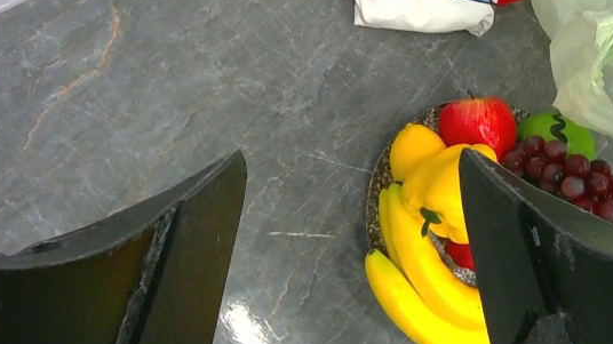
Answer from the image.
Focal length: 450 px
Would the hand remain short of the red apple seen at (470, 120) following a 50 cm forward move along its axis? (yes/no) no
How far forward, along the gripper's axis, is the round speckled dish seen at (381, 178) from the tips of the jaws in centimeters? I'd say 16.6 cm.
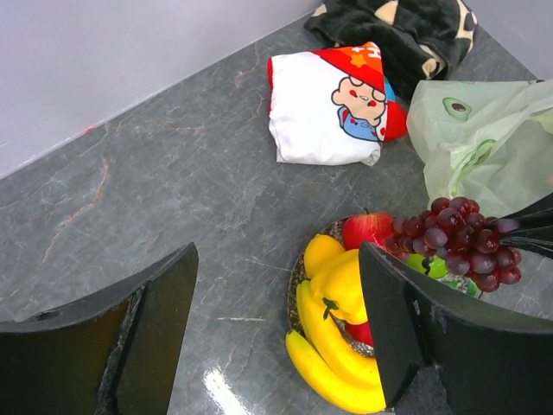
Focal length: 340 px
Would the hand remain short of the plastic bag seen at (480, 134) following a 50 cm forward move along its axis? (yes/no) no
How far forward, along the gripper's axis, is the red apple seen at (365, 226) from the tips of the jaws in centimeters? I'd say 19.0 cm.
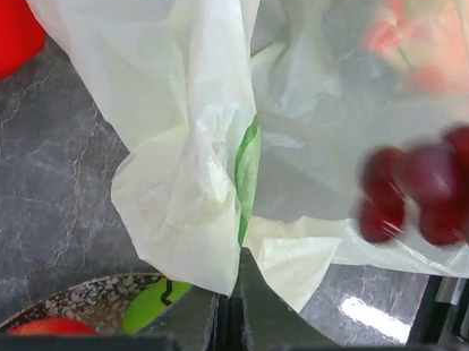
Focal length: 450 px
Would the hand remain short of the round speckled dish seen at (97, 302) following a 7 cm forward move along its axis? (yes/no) no
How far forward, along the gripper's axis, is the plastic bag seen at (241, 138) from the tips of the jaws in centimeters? I'd say 0.9 cm.
